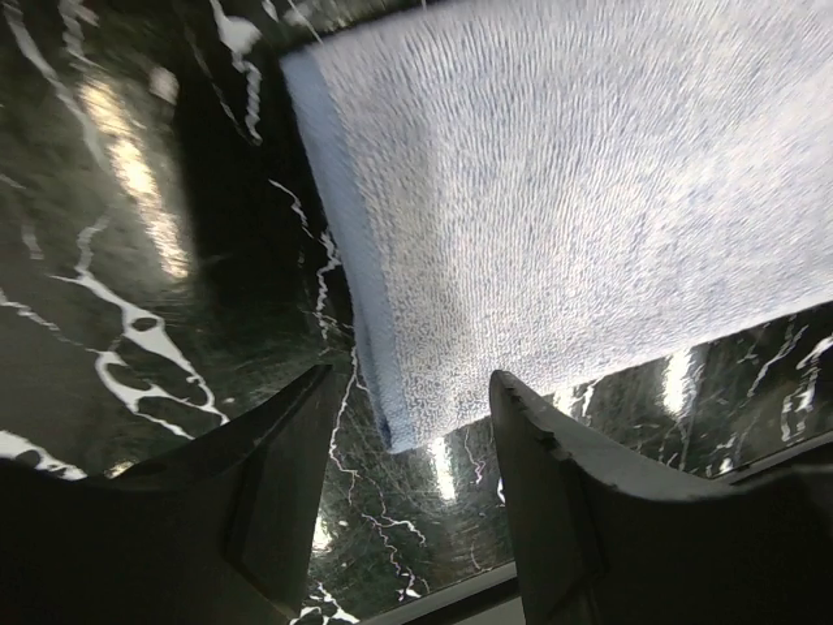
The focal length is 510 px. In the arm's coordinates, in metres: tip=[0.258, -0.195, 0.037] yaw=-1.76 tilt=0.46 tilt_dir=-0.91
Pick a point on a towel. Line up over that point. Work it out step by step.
Towel: pixel (574, 192)
Where the gripper would land: (410, 381)
Gap right in the picture: about 0.049 m
Gap up in the picture: about 0.052 m
Picture right, in the arm's axes = (cos(yaw), sin(yaw)) = (cos(-1.76), sin(-1.76)) = (-0.188, -0.982)
Picture up, in the arm's axes = (-sin(yaw), cos(yaw)) = (0.982, -0.188)
Move = gap right * picture right + gap up * picture up = 0.049 * (-0.188, -0.982) + 0.052 * (0.982, -0.188) = (0.042, -0.058) m
New position = tip + move = (0.258, -0.195) + (0.042, -0.058) = (0.300, -0.253) m
Distance to move = sqrt(0.042^2 + (-0.058)^2) = 0.072 m
Lined up before the move (within 0.02 m)? 0.072 >= 0.02, so no
